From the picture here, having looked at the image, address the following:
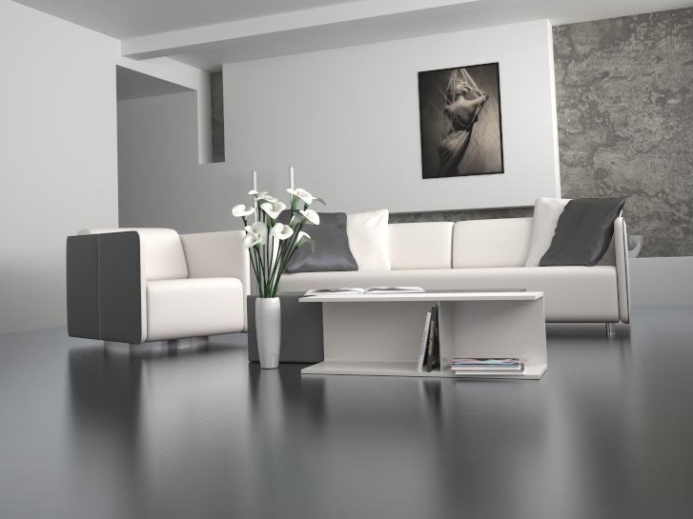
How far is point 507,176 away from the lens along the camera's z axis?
749cm

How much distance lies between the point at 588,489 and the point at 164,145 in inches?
299

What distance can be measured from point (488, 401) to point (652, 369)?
0.97m

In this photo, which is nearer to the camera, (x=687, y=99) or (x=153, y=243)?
(x=153, y=243)

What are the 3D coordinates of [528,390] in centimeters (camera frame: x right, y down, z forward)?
(63, 45, 300)

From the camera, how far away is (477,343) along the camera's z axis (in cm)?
361

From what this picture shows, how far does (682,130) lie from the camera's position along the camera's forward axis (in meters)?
7.24

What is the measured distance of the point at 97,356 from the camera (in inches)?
173

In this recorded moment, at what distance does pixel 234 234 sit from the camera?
5007 mm

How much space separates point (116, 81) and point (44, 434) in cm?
617

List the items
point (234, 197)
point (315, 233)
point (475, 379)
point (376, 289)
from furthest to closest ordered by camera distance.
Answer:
point (234, 197), point (315, 233), point (376, 289), point (475, 379)

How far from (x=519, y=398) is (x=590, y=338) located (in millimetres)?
1948

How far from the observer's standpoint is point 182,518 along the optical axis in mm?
1627

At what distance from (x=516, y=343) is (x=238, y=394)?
121 centimetres

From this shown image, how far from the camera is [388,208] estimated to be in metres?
7.89

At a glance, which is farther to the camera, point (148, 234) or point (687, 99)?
point (687, 99)

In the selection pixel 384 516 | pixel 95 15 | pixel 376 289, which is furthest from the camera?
pixel 95 15

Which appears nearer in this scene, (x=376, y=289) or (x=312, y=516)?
(x=312, y=516)

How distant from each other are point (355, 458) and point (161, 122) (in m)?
7.26

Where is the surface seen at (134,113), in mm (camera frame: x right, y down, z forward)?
(-2294, -1579, 8902)

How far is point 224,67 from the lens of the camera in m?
8.49

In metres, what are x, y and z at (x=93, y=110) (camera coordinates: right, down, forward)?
(-2.16, -1.27, 7.01)

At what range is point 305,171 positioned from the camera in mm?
8187
